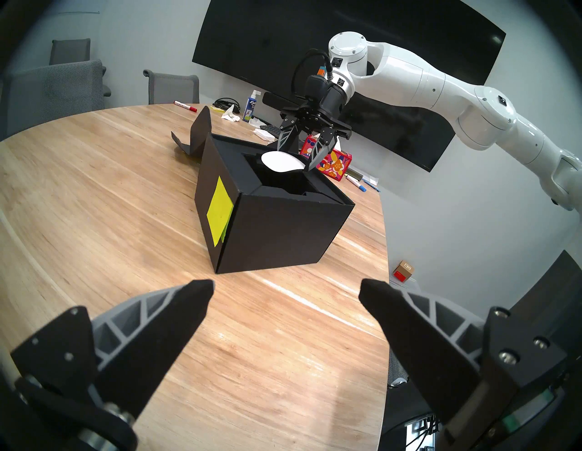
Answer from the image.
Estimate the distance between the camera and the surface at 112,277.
26.8 cm.
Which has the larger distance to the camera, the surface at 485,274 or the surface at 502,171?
The surface at 485,274.
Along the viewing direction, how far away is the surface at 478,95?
34.9 cm.
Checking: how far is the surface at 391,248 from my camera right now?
161.0 cm.
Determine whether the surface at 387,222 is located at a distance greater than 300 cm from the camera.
No.
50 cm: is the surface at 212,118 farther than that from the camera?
Yes.
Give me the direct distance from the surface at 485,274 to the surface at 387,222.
90.5 cm.
